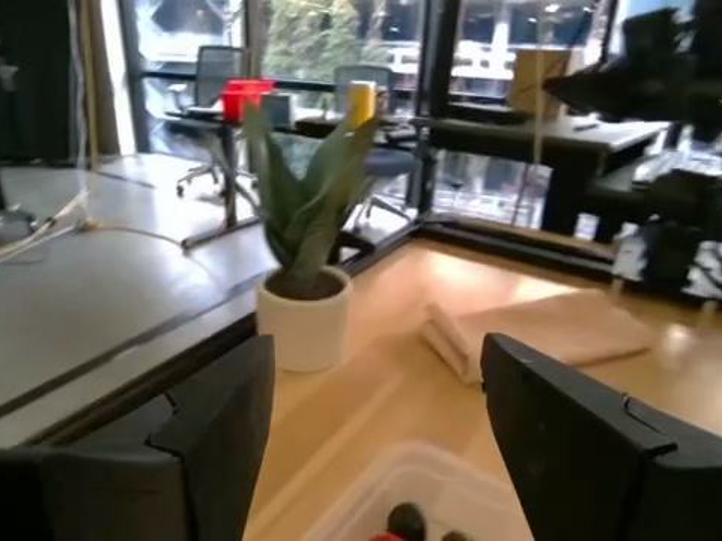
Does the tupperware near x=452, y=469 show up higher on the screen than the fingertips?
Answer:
No.
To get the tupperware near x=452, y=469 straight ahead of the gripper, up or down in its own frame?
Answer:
In the tool frame, the vertical direction toward the tupperware near x=452, y=469 is down.
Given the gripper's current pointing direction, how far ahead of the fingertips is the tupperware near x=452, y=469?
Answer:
Still 15.4 cm.
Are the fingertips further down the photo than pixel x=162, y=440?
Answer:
No.
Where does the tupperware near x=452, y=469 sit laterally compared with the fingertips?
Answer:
For the tupperware near x=452, y=469: 6.4 cm to the right.
